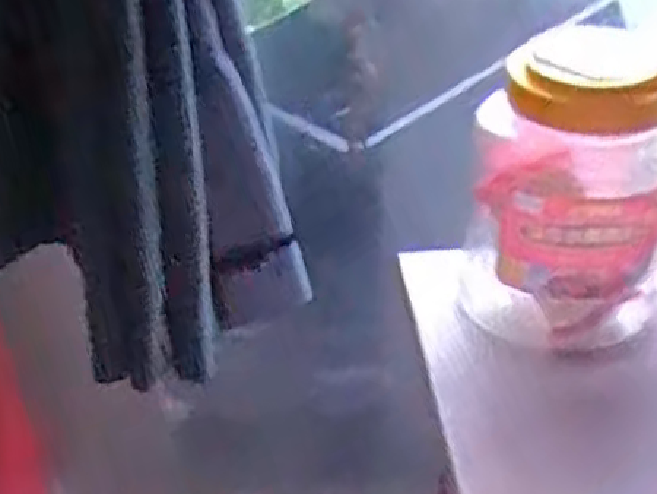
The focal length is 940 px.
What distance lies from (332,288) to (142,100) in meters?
0.667

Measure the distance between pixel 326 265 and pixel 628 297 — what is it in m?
0.626

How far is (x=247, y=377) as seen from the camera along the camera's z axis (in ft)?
4.303

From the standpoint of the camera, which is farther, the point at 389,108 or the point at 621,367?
the point at 389,108

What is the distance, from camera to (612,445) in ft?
1.851

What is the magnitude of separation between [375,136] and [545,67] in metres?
0.586

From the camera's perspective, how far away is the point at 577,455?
1.847 ft

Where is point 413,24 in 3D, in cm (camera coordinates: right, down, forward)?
(9.2, -24.0, 101.3)

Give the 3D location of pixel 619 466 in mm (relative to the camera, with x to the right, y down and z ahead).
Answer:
(173, 131, 565)

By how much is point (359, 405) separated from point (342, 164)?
44.8 cm

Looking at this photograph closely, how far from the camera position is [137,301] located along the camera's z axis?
668mm

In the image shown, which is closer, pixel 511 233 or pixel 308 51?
pixel 511 233

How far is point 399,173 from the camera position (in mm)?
1129

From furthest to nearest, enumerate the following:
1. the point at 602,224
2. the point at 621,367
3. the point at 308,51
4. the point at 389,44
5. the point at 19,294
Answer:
the point at 389,44 → the point at 308,51 → the point at 19,294 → the point at 621,367 → the point at 602,224

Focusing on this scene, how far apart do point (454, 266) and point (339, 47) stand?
1.344ft

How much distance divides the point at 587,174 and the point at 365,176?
586 mm

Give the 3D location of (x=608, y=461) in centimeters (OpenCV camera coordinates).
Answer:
(16.6, 12.7, 56.5)

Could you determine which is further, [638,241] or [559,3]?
[559,3]

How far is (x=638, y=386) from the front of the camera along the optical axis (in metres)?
0.563

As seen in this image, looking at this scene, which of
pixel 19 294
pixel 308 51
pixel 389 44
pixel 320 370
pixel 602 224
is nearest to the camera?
pixel 602 224

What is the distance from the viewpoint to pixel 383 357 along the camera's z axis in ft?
4.319

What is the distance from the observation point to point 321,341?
1299mm

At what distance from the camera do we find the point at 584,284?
53.3 centimetres
